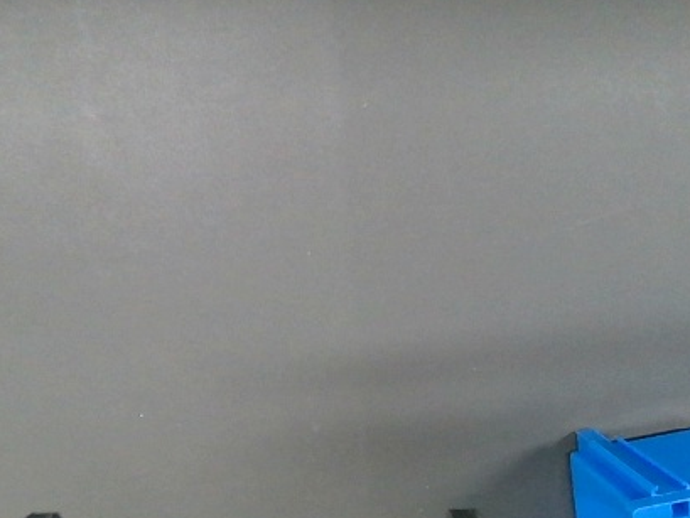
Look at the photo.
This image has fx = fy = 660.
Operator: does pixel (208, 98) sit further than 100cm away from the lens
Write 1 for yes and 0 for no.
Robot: 0
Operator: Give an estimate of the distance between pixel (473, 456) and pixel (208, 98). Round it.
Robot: Somewhere around 40cm.
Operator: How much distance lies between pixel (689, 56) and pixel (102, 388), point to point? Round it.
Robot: Roughly 60cm in a straight line.
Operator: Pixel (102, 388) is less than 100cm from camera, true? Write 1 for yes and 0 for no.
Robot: 1
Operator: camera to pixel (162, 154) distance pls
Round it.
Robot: 56cm or so.
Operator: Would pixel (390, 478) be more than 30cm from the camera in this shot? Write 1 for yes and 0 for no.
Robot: 1
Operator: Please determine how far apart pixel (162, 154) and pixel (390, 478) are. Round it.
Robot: The distance is about 36cm.
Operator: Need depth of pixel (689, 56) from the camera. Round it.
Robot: About 60cm.
